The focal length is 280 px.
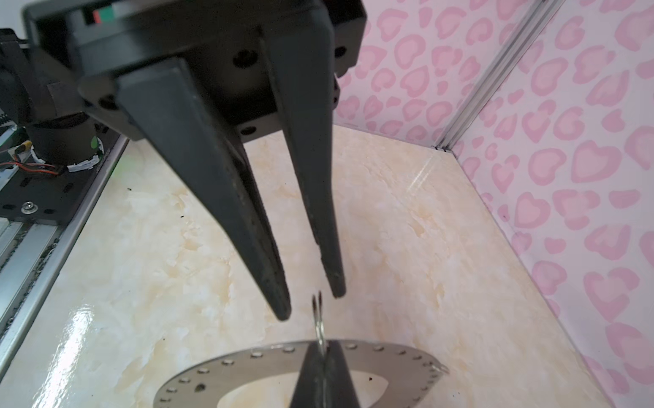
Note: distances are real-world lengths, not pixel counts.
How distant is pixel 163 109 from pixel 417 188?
22.84 inches

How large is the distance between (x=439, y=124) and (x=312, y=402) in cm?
83.2

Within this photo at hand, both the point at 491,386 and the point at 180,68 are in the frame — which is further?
the point at 491,386

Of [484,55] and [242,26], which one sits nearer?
[242,26]

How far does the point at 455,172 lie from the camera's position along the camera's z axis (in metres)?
0.704

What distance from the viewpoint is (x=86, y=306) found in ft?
0.903

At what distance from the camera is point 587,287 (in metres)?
0.490

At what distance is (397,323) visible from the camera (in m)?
0.384

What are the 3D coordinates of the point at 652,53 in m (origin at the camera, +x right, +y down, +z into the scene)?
(0.513, -0.224, 0.450)

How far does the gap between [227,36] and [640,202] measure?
62.5cm

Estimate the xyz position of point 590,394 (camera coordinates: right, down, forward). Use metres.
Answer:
(0.379, 0.256, 0.421)

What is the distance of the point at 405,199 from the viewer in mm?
563

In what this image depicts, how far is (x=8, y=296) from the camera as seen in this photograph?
0.258 meters

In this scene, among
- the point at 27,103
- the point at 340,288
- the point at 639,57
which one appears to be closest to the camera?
the point at 340,288

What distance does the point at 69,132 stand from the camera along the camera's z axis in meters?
0.317

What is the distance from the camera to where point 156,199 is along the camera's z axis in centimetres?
37.4

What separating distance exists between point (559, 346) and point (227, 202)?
0.585 meters
